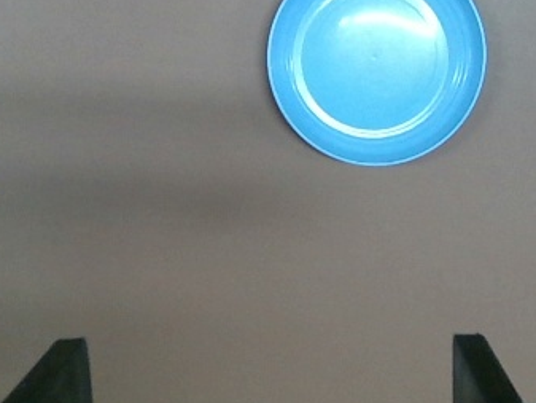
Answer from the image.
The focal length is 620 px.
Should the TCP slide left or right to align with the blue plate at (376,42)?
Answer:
That's right.
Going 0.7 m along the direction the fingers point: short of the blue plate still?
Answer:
no
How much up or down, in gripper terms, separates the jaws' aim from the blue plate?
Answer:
0.084 m up in the wrist view.
